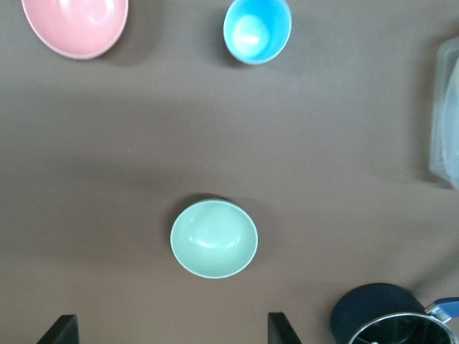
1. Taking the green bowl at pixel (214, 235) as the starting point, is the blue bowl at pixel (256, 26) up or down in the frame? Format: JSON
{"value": "up"}
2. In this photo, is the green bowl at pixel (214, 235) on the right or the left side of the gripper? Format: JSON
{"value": "right"}
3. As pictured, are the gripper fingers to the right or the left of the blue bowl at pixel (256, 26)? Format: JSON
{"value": "left"}
